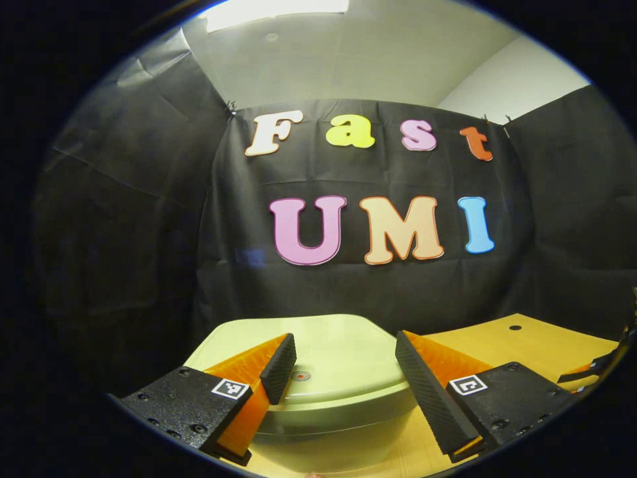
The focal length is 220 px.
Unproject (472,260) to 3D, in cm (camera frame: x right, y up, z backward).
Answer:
(62.5, -10.0, -68.6)

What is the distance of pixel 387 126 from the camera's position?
2.614 ft

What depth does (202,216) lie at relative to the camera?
0.741 m

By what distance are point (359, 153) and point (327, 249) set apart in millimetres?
467

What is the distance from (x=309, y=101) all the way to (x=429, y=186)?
0.746m

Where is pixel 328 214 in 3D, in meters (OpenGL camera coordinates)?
(0.036, 0.102, -0.753)

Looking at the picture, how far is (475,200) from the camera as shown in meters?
0.714

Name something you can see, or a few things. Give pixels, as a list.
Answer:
- ceiling light (277,5)

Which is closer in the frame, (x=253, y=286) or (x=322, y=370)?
(x=322, y=370)

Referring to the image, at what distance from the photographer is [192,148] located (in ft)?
2.013

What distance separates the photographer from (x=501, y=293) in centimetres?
64.0

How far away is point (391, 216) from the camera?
74.7cm

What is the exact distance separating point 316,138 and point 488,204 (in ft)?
2.743

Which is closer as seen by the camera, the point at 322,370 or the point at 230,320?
the point at 322,370

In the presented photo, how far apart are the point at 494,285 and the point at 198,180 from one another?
1329 millimetres

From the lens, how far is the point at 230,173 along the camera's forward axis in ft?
2.598

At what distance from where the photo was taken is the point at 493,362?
0.317 m

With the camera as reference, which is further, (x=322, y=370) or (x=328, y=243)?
(x=328, y=243)
